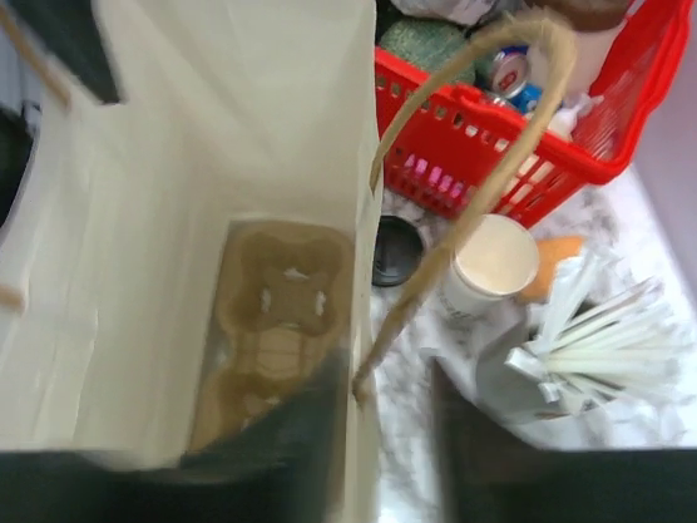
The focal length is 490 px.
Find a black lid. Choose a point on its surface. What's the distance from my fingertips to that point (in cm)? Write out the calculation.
Where the fingertips would meet: pixel (384, 369), depth ~ 14.9 cm
Black lid: pixel (399, 245), depth ~ 61.0 cm
Ahead = object depth - fingertip depth = 61.0 - 14.9 = 46.1 cm
Right of the fingertips ~ 0.0 cm
Down from the fingertips ~ -9.2 cm
Total distance = sqrt(ahead**2 + right**2 + down**2) = sqrt(46.1**2 + 0.0**2 + (-9.2)**2) = 47.0 cm
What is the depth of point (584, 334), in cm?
47.0
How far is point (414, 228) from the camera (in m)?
0.61
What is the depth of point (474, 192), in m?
0.55
